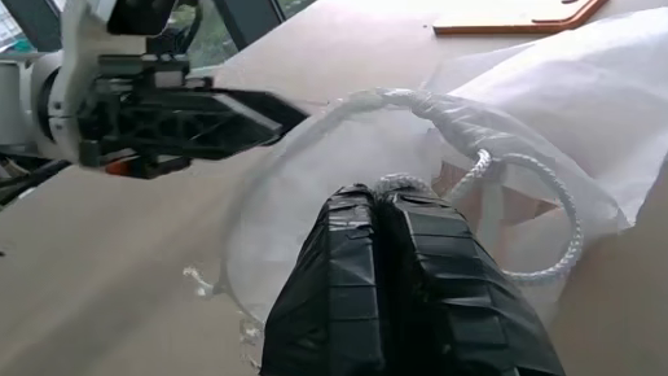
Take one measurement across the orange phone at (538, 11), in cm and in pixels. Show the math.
Real span ~ 15.5 cm
Endpoints: (436, 21), (601, 6)
Span in pixels = sqrt((601 - 436)**2 + (21 - 6)**2) = 166 px
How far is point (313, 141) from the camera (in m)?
0.159
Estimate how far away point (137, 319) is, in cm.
32.3
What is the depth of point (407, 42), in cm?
53.1
